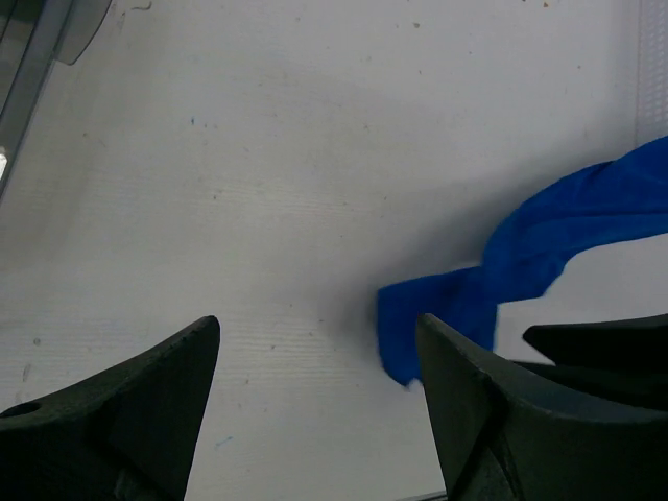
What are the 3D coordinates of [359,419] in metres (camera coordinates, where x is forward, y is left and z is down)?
(0.396, -0.018, 0.161)

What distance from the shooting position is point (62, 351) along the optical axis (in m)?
0.295

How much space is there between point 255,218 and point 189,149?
0.250 feet

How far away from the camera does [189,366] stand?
0.117 metres

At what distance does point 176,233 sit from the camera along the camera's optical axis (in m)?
0.325

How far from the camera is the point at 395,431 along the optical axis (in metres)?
0.413

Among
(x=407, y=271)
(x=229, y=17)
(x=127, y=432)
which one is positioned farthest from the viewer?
(x=407, y=271)

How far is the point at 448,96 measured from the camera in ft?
1.407

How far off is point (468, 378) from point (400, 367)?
0.315 meters

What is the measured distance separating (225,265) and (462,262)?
9.87 inches

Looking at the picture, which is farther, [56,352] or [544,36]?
[544,36]

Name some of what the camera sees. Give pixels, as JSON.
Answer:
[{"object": "towel", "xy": [543, 239]}]

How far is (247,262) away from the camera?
348 millimetres

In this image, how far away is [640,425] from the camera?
0.140 ft

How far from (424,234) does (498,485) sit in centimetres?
35.3

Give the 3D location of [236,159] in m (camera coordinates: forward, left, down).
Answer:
(0.342, 0.088, -0.080)

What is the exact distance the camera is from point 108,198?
1.000 feet

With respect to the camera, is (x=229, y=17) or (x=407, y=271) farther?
(x=407, y=271)
